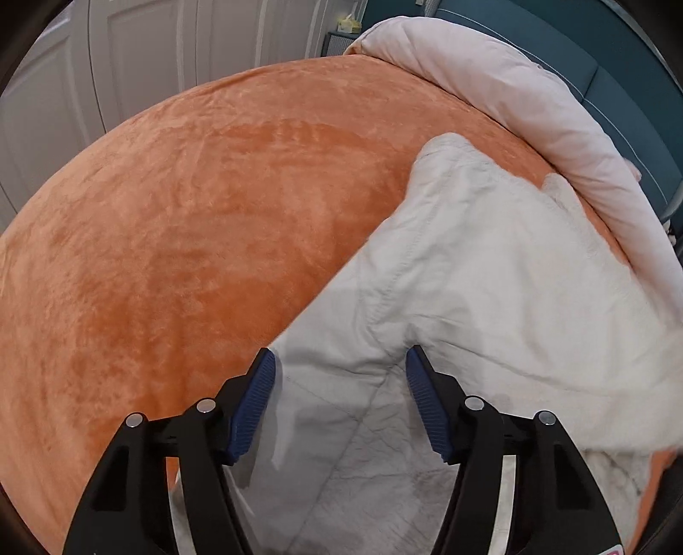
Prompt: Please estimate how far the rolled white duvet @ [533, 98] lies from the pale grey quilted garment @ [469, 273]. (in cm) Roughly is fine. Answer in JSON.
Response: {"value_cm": 64}

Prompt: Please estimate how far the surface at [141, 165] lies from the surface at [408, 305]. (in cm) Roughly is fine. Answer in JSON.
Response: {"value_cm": 24}

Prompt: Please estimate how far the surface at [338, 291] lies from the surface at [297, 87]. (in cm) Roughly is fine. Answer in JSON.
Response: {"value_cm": 33}

